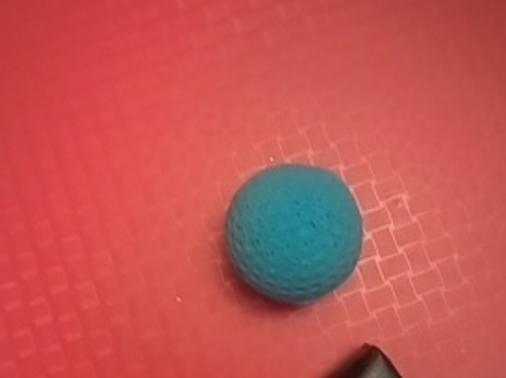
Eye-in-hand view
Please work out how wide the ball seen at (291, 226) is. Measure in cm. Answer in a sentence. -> To grasp the ball seen at (291, 226), the gripper must open about 3.9 centimeters.
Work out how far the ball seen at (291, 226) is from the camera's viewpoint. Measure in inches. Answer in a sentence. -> In this image, the depth of the ball seen at (291, 226) is roughly 6.8 inches.
